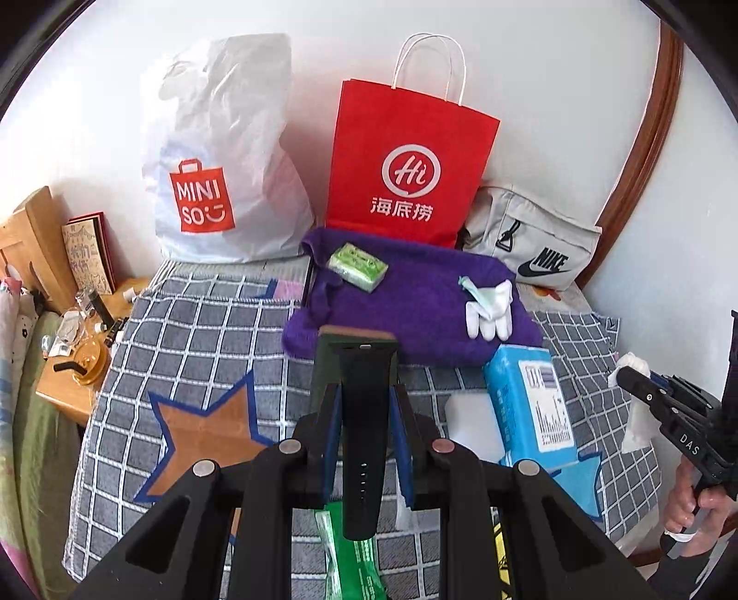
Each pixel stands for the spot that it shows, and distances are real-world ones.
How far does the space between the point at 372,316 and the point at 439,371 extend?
0.113 m

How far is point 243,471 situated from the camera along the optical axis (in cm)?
6.8

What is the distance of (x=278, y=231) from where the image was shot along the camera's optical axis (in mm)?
372

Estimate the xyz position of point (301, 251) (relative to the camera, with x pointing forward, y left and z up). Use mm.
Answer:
(425, 97, 107)

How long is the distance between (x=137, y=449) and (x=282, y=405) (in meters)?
0.175

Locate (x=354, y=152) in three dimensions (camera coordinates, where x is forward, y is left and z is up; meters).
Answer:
(0.341, 0.013, 0.231)

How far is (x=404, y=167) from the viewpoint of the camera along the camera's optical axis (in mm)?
358

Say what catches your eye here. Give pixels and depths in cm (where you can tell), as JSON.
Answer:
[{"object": "white wad", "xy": [639, 425]}, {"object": "black perforated strap", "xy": [364, 439], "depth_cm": 11.9}, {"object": "checked bedspread", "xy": [193, 333], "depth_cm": 31.2}, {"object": "cluttered nightstand", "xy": [69, 369]}]

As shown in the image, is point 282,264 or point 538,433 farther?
point 282,264

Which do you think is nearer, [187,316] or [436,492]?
[436,492]

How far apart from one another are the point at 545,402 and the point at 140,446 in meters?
0.447

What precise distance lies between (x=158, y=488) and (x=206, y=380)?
0.449 ft

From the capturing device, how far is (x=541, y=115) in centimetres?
36.5

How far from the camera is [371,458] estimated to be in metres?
0.121

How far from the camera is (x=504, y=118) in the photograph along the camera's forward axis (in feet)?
1.257

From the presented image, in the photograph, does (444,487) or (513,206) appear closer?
(444,487)

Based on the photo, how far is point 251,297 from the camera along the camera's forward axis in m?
0.363

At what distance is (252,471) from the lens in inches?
2.40
